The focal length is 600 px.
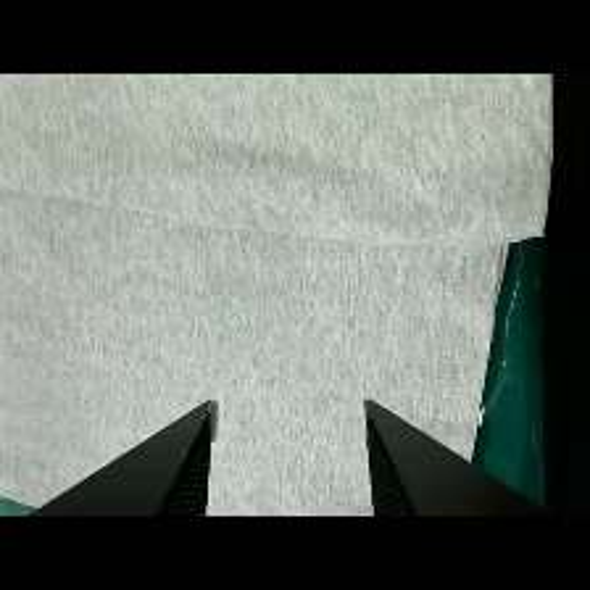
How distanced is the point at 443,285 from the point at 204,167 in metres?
0.118

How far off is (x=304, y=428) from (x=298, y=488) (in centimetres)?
3.6

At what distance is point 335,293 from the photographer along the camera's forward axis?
27.4 centimetres

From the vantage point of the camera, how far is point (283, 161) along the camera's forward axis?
0.261 metres

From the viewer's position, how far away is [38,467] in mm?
378

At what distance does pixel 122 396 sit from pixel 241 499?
0.086m

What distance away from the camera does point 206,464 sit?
15.8 centimetres

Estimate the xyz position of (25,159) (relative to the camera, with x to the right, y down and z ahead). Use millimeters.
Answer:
(-116, -84, 303)

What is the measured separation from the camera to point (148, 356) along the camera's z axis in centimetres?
32.0

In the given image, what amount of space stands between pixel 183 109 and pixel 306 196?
6.8cm

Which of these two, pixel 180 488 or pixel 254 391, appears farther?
pixel 254 391

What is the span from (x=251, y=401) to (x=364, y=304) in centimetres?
7.9

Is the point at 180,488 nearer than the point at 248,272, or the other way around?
the point at 180,488

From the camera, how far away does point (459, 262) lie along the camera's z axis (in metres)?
0.250

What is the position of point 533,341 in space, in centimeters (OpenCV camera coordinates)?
(11.5, 0.6, 25.1)

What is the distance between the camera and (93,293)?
31.8 cm

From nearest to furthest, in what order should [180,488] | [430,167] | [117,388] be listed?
1. [180,488]
2. [430,167]
3. [117,388]

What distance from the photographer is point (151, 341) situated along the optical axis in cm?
31.6

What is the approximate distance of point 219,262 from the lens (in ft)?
0.943

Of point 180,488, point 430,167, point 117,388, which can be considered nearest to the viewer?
point 180,488

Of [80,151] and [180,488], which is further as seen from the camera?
[80,151]

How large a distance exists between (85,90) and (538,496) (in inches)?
10.88

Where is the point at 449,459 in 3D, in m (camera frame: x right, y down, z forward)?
(0.040, 0.027, 0.124)
